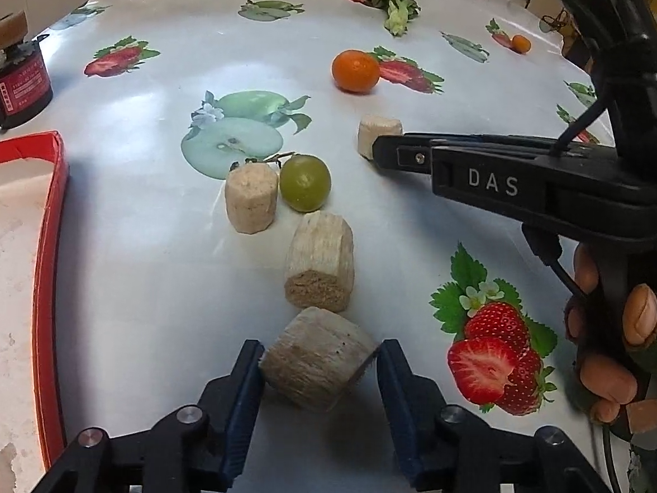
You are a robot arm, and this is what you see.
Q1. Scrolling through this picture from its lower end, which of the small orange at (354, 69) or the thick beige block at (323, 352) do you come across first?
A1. the thick beige block

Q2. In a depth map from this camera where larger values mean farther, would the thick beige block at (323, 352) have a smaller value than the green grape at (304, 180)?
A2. yes

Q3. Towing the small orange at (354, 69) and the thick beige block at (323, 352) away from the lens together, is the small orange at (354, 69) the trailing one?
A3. no

